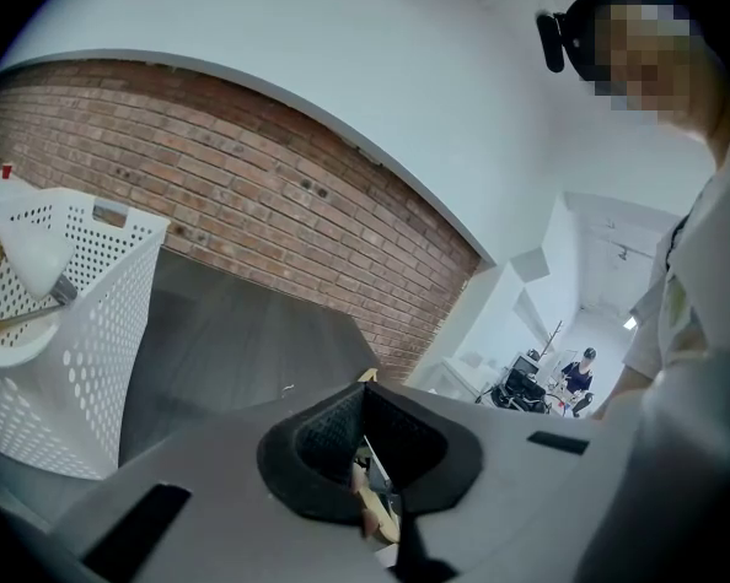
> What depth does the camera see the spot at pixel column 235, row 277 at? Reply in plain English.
The z-distance from the camera to the spot at pixel column 235, row 277 is 63.6 cm.
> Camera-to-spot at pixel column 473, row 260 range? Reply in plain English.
The spot at pixel column 473, row 260 lies at roughly 113.7 cm from the camera.
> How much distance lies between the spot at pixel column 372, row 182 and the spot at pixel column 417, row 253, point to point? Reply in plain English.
The vector from the spot at pixel column 372, row 182 to the spot at pixel column 417, row 253 has a length of 42.0 cm.
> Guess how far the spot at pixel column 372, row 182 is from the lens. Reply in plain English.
Looking through the camera, the spot at pixel column 372, row 182 is about 72.4 cm away.
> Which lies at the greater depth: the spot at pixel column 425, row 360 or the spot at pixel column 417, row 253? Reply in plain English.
Of the spot at pixel column 425, row 360 and the spot at pixel column 417, row 253, the more remote from the camera is the spot at pixel column 425, row 360.
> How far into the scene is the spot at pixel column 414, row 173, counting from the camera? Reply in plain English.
The spot at pixel column 414, row 173 lies at roughly 63.5 cm from the camera.
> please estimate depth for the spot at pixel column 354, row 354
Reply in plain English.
Along the camera's viewing axis, the spot at pixel column 354, row 354 is 60.2 cm out.
